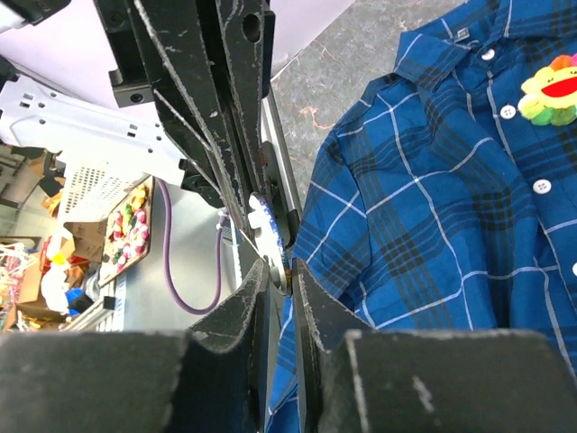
(1) Seen from the camera, which is farther off, the spot at pixel (377, 70) or the flower-shaped pin at (553, 86)?
Solution: spot at pixel (377, 70)
(2) distance camera the spot at pixel (434, 191)
Use metres. Round it. Digits only.
Solution: 0.35
(3) For the spot at pixel (208, 66) and the spot at pixel (544, 290), whose distance to the camera is larger?
Solution: spot at pixel (544, 290)
(4) i need the depth for the spot at pixel (156, 214)
Use metres. Round it. Digits only.
Solution: 0.76
(5) At what distance from the camera does the spot at pixel (202, 37) appear in metres? Round it. Digits only.
Solution: 0.12
(6) Estimate the camera's range to the spot at pixel (324, 246). Use metres. Round it. Digits only.
Solution: 0.40
